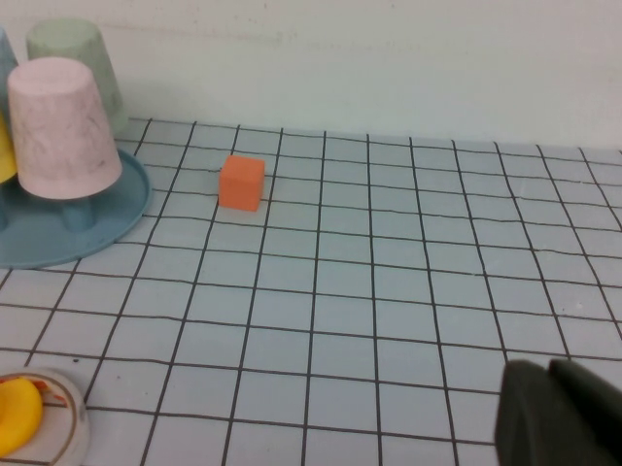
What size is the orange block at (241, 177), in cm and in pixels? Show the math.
Actual size ≈ 4.5 cm
Edges: (237, 207), (245, 158)
Size in pixels = √((245 − 237)² + (207 − 158)²) = 50 px
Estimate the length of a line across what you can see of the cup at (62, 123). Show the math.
Actual size ≈ 9.8 cm
Edges: (52, 57), (74, 198)
Size in pixels = √((74 − 52)² + (198 − 57)²) = 143 px
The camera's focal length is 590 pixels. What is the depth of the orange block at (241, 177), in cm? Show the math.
Depth = focal length × actual size ÷ size in pixels = 590 × 4.5 ÷ 50 = 53.1 cm
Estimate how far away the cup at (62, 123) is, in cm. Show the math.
Depth = focal length × actual size ÷ size in pixels = 590 × 9.8 ÷ 143 = 40.4 cm
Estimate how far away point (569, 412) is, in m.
0.090
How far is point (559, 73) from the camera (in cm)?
59.1
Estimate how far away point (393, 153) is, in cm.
60.9
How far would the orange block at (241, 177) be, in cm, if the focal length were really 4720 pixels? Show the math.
Depth = focal length × actual size ÷ size in pixels = 4720 × 4.5 ÷ 50 = 424.8 cm
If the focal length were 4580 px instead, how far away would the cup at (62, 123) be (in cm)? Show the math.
Depth = focal length × actual size ÷ size in pixels = 4580 × 9.8 ÷ 143 = 313.9 cm
